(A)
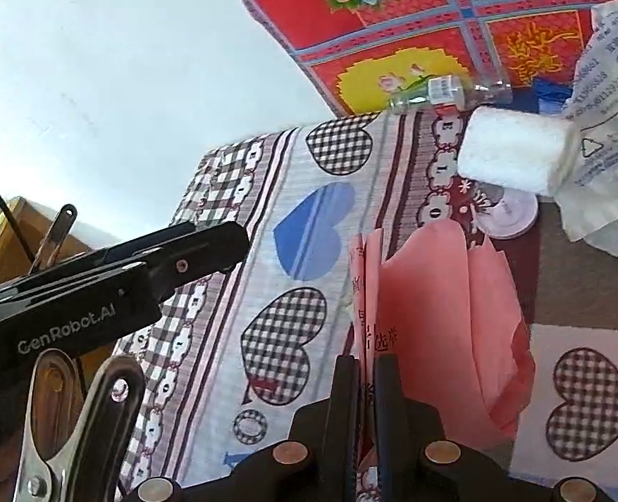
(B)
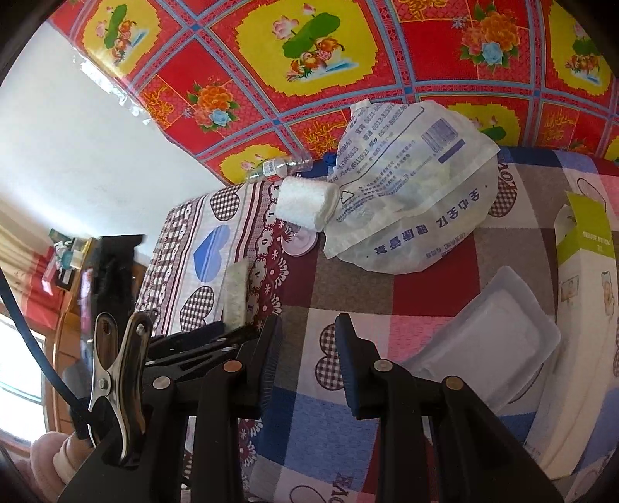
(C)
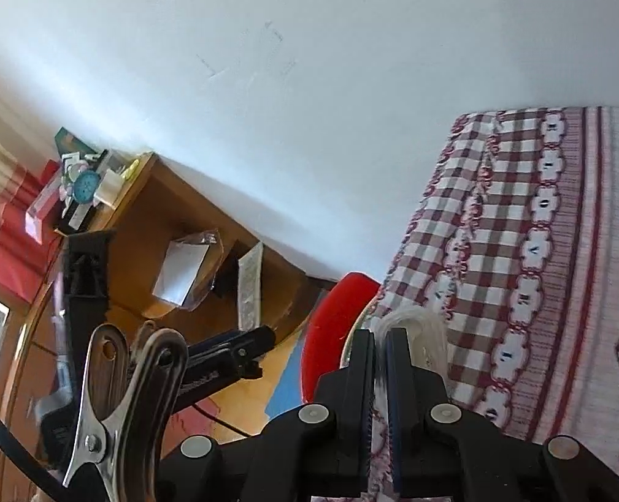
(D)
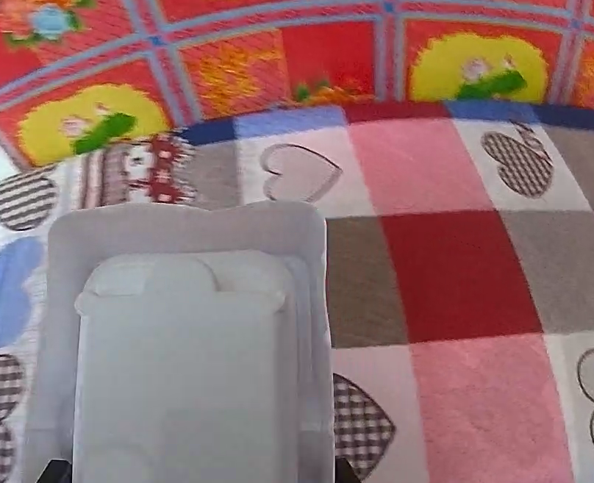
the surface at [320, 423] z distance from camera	10.6 cm
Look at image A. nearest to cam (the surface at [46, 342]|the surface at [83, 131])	the surface at [46, 342]
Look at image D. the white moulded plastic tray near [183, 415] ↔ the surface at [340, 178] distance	20.3 cm
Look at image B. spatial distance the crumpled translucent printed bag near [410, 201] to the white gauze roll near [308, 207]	9.7 cm
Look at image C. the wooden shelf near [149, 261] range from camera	133.1 cm
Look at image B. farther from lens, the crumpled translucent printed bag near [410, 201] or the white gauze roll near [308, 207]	the white gauze roll
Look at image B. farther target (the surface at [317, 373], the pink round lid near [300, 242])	the pink round lid near [300, 242]
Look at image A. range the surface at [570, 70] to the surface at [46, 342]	33.7 cm
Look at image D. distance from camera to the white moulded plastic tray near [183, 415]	9.3 cm
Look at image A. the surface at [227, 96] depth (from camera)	41.4 cm
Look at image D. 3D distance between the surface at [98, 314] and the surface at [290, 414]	5.3 cm
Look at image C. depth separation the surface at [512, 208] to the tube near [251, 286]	6.8 cm
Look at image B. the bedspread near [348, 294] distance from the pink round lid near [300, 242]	7.8 cm
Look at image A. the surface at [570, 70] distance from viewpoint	25.2 cm
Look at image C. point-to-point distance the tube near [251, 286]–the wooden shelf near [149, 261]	115.0 cm
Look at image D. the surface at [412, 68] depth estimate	30.2 cm
